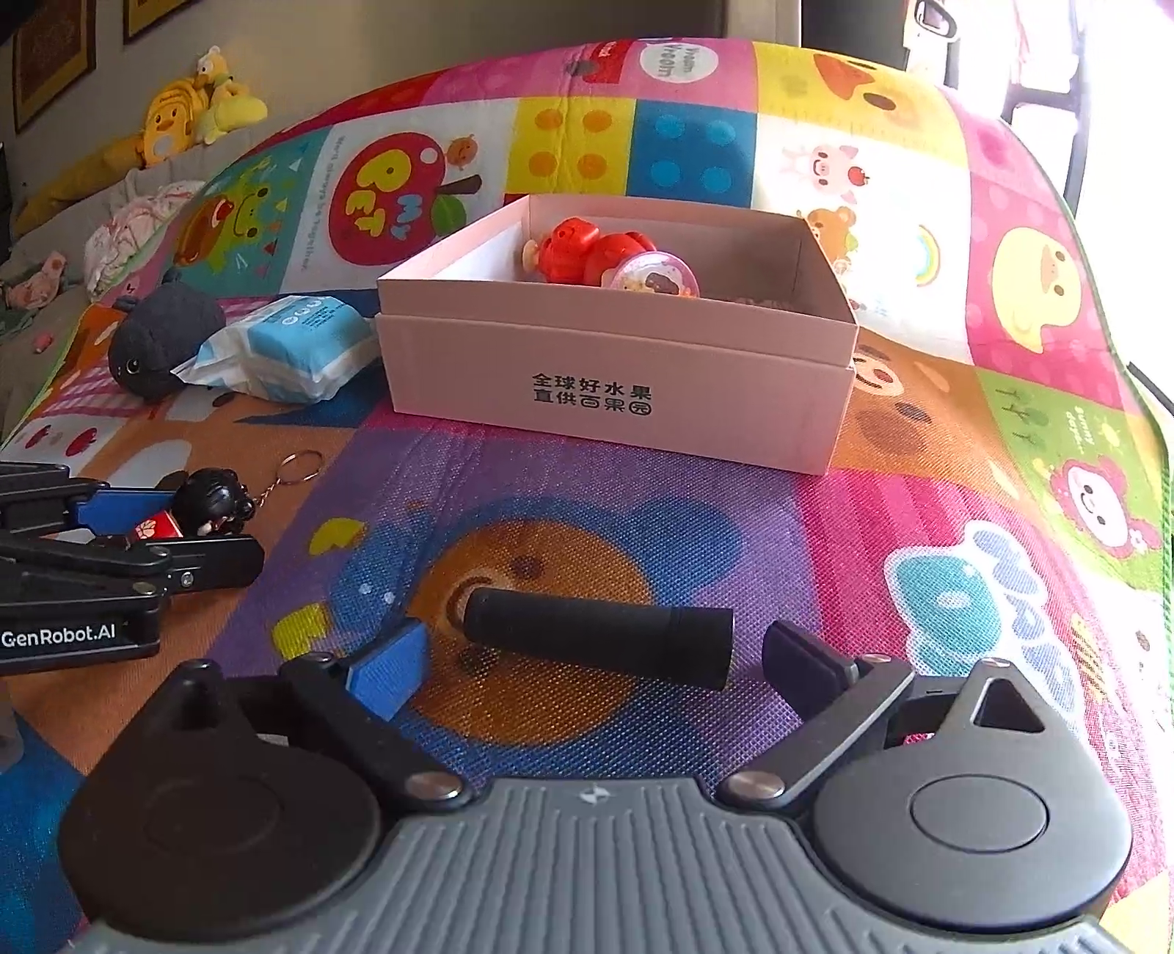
Which edge of the image, left or right, should be trimmed inward to remove the black cylinder @ (674, 643) while keeping the blue-and-white tissue pack?
Right.
Sorting objects by depth in ascending order, with depth measured from the camera, which comes last, the blue-and-white tissue pack or the black cylinder @ (674, 643)?
The blue-and-white tissue pack.
Which direction, left or right as seen in the image, should the blue-and-white tissue pack be nudged to get it closer to the black cylinder @ (674, 643)?
Right.
Suppose the blue-and-white tissue pack were placed in the black cylinder @ (674, 643)'s spot. Would it appear smaller in the camera image than it does now?
No.
If air were blown at the plush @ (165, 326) from the outside inward toward the photo's middle, which way would the plush be pushed, left or right?
Right.
